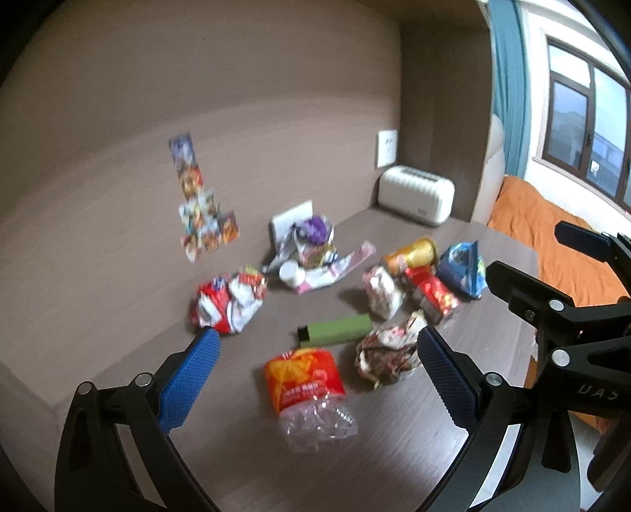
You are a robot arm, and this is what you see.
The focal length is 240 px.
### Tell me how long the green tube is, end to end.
Around 94 millimetres long.

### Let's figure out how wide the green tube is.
I'd put it at 30 millimetres.

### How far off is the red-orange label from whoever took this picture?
Roughly 196 millimetres from the viewpoint.

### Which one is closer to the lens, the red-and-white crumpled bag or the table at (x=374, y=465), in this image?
It looks like the table is nearer.

